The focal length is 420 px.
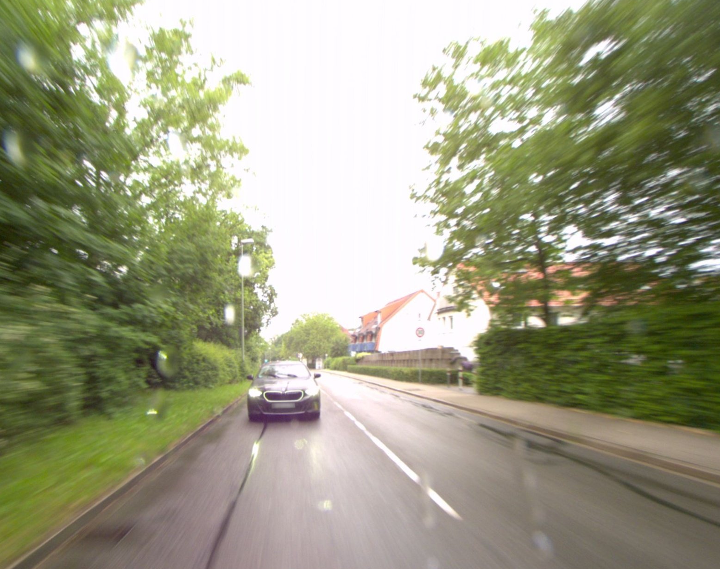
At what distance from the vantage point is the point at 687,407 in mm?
8644

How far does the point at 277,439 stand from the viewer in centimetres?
819

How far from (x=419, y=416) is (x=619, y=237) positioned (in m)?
8.71

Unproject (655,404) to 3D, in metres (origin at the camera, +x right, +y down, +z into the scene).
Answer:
(5.75, 2.47, 9.20)

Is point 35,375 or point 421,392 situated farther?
point 421,392

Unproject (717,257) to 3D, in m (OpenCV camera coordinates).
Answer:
(9.61, -0.55, 13.81)

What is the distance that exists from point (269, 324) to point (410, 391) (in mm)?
20131

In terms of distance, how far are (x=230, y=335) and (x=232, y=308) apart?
2.24 m

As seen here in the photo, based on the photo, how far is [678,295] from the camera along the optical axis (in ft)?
47.1

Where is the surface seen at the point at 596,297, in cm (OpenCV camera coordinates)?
(684, 52, 1408)

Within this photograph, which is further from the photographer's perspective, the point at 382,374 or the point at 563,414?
the point at 382,374

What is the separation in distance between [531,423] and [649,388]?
2314 millimetres

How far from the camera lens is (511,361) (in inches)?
566

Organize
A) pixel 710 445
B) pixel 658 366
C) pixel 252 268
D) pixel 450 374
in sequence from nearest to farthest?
1. pixel 710 445
2. pixel 658 366
3. pixel 450 374
4. pixel 252 268

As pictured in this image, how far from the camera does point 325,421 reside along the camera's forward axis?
1076cm

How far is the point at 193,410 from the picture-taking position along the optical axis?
10.3 m

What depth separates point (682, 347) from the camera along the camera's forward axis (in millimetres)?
8969

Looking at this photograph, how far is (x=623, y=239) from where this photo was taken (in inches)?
600

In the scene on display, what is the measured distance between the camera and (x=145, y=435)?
22.8ft

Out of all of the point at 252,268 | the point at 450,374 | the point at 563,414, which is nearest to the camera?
the point at 563,414

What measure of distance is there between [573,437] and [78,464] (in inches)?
337

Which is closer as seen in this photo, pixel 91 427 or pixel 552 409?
pixel 91 427

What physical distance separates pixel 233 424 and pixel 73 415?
4.23m
